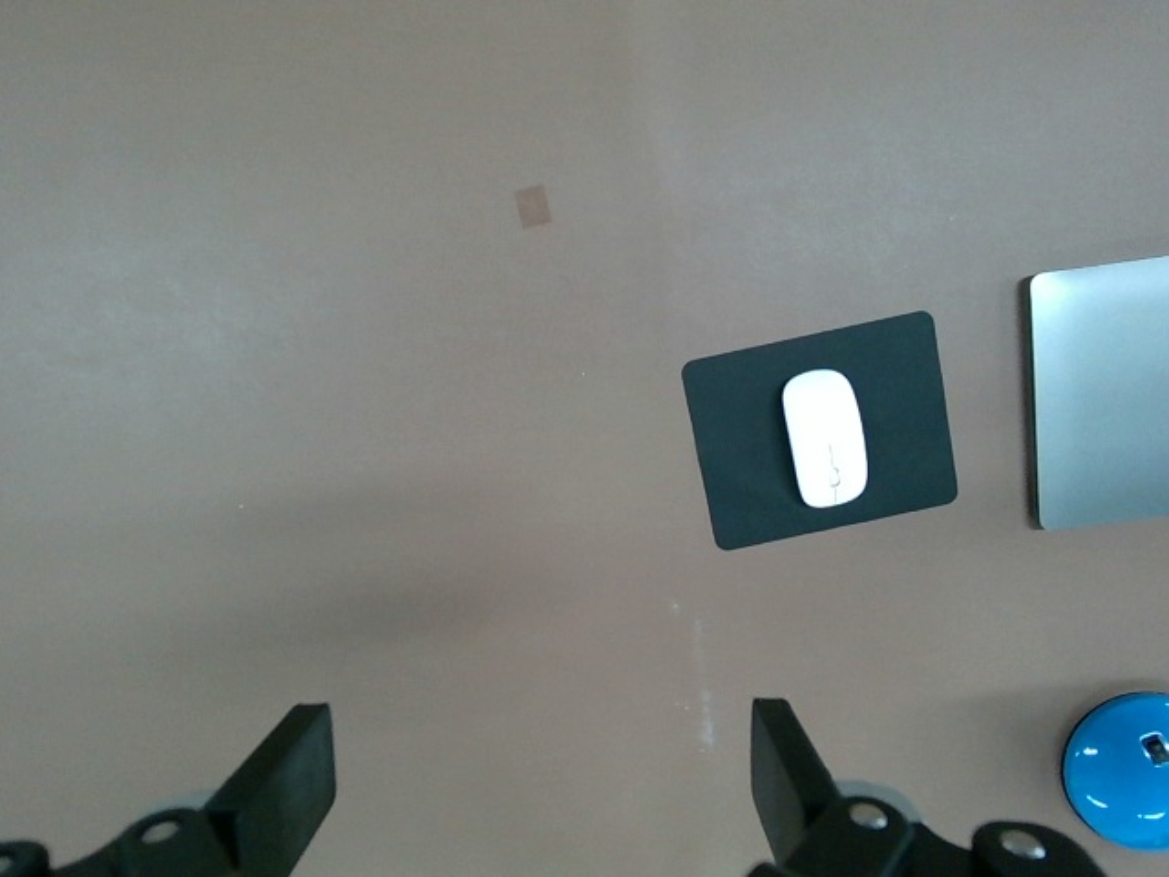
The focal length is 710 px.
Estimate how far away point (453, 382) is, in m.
0.58
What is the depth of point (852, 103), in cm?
54.1
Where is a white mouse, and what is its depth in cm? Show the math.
Pixel: (822, 412)
Edges: (813, 372), (839, 503)
Span in the image = √((839 - 813)² + (503 - 372)²) = 134 px
Actual span ≈ 11.2 cm
Distance from the camera = focal length · actual span / span in the image = 710 · 11.2 / 134 = 59.3 cm
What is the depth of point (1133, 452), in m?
0.58
